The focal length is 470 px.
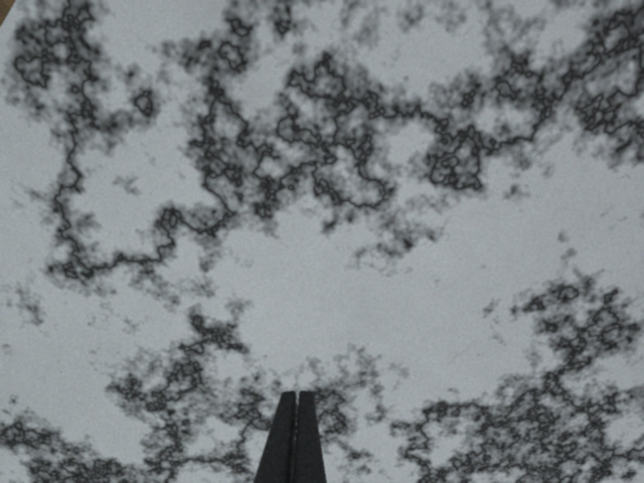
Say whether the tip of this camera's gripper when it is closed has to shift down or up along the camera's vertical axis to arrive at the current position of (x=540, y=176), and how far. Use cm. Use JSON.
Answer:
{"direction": "up", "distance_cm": 6.8}

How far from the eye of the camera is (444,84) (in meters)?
0.133

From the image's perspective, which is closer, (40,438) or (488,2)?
(488,2)

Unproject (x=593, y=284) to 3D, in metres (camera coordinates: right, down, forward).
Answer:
(0.093, 0.015, 0.160)

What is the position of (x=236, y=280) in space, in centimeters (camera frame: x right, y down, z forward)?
(-2.9, 1.3, 15.8)

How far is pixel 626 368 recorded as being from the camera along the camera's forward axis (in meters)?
0.174

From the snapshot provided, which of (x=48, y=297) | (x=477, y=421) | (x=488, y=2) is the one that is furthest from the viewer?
(x=477, y=421)

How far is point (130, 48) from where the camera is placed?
0.129 metres

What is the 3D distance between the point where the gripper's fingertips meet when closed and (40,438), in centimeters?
11.8

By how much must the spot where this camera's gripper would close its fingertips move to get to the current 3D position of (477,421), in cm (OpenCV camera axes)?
(6.8, 2.3, 4.5)

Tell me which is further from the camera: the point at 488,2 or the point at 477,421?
the point at 477,421

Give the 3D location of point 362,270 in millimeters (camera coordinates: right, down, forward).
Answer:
(14, 10, 157)

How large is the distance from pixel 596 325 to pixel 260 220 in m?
0.124

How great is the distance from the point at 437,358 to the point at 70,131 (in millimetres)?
143

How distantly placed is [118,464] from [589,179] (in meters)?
0.205

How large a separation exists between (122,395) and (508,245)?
5.92 inches

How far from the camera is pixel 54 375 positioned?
0.568 ft

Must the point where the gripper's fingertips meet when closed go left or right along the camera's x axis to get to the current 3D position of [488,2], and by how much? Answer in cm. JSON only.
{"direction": "right", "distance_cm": 5.2}

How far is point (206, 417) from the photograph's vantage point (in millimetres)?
182

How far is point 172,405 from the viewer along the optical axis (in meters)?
0.179

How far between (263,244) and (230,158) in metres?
0.029

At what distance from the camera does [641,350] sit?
171mm

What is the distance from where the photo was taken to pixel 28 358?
0.558 ft

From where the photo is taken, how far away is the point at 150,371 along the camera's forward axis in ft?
0.567

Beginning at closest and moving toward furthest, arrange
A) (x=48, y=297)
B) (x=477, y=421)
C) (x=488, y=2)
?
(x=488, y=2)
(x=48, y=297)
(x=477, y=421)

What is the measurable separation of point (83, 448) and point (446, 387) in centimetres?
14.6
